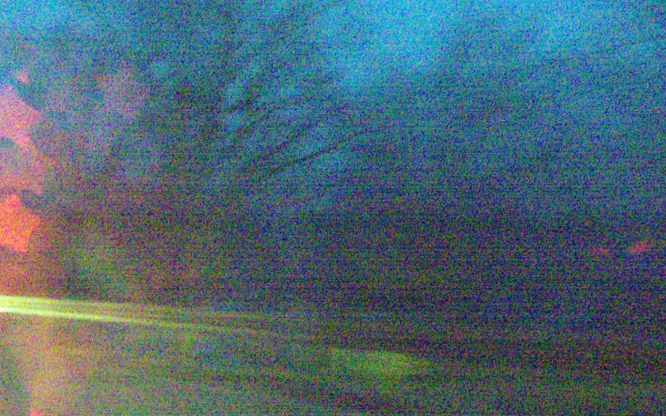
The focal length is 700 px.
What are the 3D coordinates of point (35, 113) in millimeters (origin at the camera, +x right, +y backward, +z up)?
(-16005, -38040, 4919)

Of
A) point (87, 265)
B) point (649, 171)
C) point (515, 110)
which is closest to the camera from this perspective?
point (515, 110)

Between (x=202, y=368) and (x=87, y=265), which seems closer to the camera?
(x=202, y=368)

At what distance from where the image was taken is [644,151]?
19928 millimetres

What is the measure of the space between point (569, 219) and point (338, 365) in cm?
953

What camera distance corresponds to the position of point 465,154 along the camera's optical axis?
70.8 feet

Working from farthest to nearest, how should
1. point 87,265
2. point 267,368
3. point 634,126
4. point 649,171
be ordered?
point 87,265 → point 267,368 → point 649,171 → point 634,126

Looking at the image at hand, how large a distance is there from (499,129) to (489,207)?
14.7ft

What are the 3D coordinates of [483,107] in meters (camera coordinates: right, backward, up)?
(4.87, -22.90, 3.16)

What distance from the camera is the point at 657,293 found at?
59585mm

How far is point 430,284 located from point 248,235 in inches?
447

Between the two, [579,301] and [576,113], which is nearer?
[579,301]

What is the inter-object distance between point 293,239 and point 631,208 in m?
18.4

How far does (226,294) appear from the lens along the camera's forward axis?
3129 cm

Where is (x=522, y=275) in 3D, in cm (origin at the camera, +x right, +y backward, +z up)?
(631, -2320, -219)

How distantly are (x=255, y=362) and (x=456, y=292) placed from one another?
29.8 ft

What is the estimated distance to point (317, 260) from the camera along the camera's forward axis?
25.5 meters

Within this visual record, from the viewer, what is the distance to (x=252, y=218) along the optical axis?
32.7 meters

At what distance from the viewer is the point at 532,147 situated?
69.2 ft

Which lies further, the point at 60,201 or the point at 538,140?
the point at 60,201

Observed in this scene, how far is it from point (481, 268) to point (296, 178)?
15.0 metres

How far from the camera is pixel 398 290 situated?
71.3 feet

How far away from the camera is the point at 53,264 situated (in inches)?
1662
